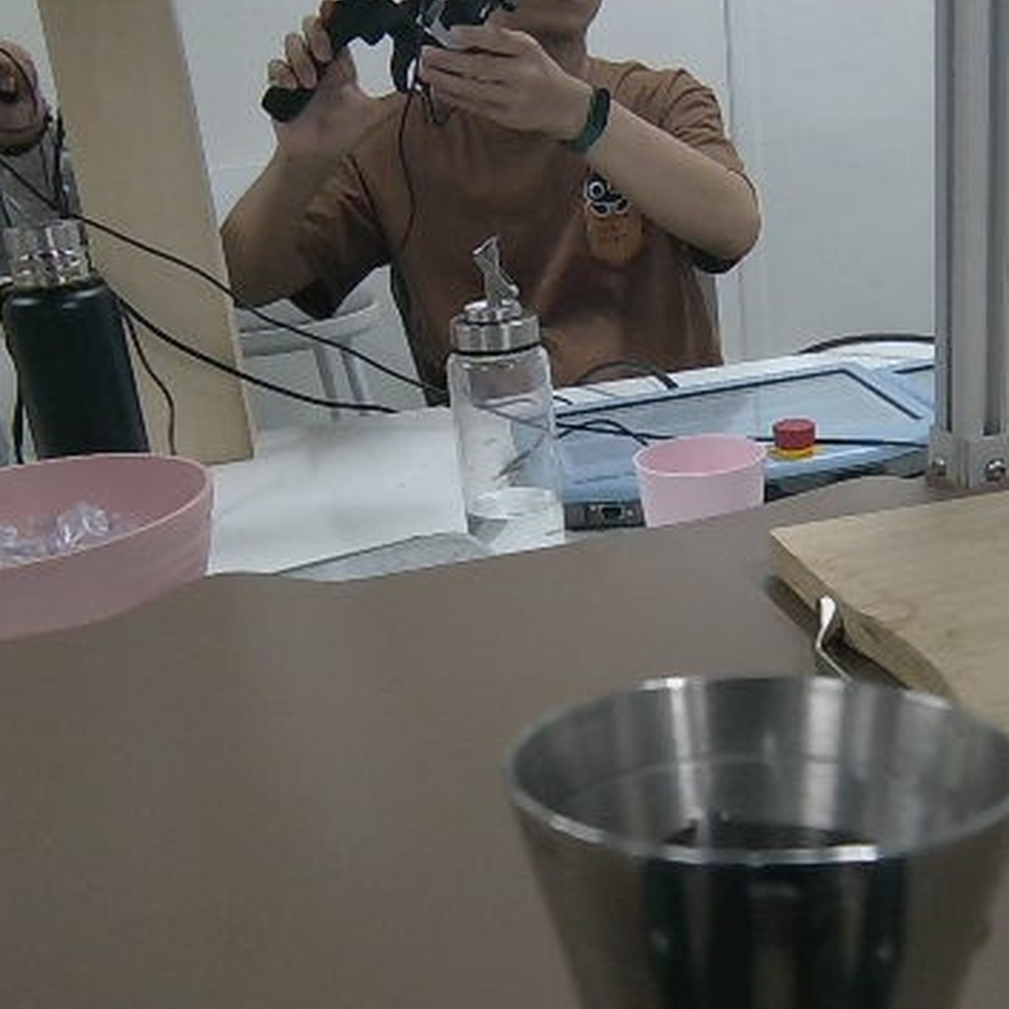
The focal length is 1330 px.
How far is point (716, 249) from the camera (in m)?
1.488
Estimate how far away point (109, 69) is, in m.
1.023
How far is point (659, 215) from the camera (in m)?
1.435
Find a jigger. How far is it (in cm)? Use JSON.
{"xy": [659, 802], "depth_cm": 18.3}
